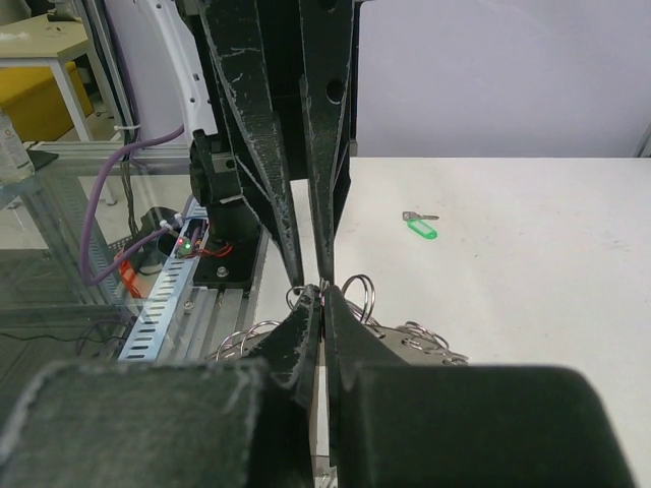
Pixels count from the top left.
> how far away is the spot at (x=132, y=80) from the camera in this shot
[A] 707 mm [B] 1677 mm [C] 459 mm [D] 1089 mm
A
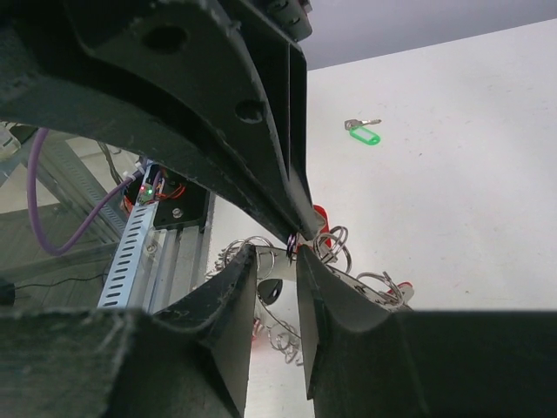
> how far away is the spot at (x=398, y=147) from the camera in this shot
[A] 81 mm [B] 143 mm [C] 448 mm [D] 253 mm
C
